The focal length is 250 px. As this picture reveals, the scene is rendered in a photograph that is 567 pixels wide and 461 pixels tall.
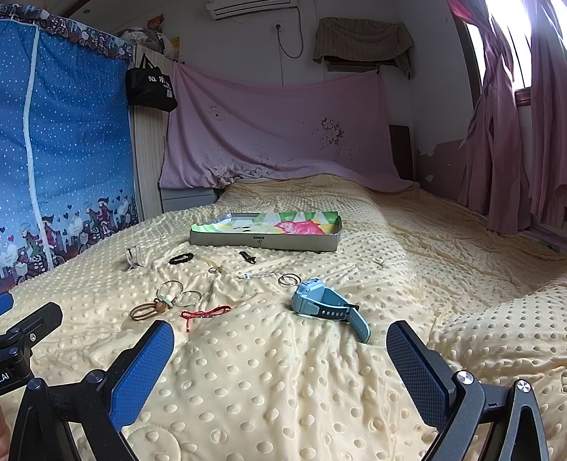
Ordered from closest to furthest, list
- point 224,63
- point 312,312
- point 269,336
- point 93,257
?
point 269,336 → point 312,312 → point 93,257 → point 224,63

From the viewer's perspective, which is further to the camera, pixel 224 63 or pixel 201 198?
pixel 224 63

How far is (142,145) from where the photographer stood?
1.461 metres

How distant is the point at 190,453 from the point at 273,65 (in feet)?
7.493

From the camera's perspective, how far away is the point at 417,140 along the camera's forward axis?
5.645 feet

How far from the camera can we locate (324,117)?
71.66 inches

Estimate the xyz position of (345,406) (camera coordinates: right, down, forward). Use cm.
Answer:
(5.3, 14.4, 16.7)

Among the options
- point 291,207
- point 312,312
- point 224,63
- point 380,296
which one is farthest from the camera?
point 224,63

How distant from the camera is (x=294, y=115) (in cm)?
184.0

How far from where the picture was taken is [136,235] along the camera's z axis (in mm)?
651

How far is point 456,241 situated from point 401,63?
5.545ft

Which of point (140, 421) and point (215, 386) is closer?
point (140, 421)

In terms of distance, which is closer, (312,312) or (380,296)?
(312,312)

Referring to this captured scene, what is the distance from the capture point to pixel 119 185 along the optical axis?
1165 millimetres

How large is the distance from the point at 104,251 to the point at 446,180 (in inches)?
68.71

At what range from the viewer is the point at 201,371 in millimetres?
192

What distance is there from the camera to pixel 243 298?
0.324 metres

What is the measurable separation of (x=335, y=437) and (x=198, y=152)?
1.825 meters

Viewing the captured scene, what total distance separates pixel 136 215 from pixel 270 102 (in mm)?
1316

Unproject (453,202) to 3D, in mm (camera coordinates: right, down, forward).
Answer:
(876, -160, 1084)

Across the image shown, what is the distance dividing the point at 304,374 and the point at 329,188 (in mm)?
1266

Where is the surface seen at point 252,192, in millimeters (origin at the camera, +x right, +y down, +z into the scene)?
(-187, -231, 1512)

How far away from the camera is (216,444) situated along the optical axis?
0.119m
